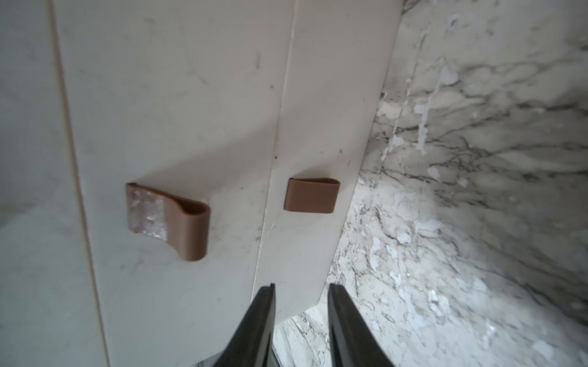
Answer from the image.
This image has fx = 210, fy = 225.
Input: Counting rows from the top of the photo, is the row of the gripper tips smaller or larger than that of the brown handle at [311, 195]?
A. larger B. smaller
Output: A. larger
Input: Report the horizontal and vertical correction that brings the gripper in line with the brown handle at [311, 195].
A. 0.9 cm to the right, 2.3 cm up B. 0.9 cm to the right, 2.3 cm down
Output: A. 0.9 cm to the right, 2.3 cm up
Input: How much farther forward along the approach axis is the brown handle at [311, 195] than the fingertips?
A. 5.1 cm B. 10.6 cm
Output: A. 5.1 cm
